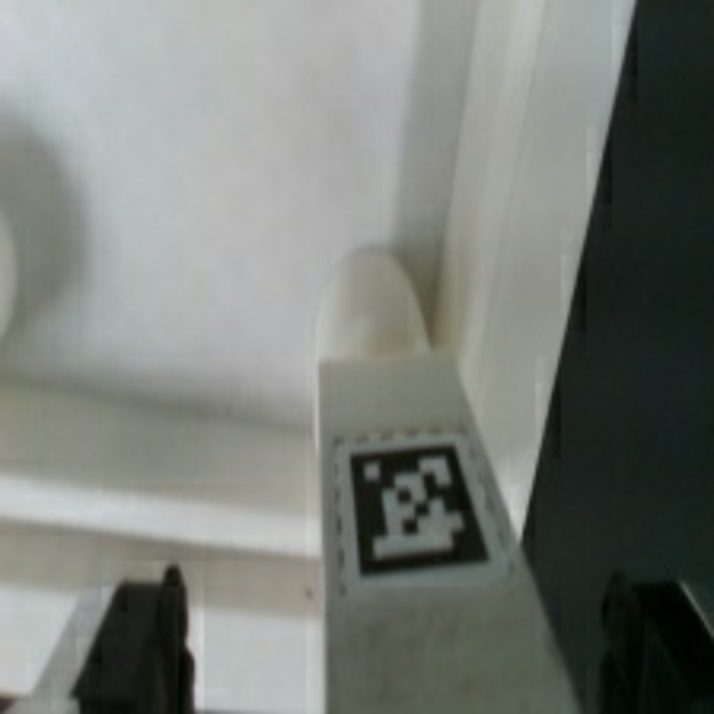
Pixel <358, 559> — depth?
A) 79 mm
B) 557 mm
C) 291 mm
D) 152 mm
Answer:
A
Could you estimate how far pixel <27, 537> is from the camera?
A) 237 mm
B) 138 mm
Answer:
B
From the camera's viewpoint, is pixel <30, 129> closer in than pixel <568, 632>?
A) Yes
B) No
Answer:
A
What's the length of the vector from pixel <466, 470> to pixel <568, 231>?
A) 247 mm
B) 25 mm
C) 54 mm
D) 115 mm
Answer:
C
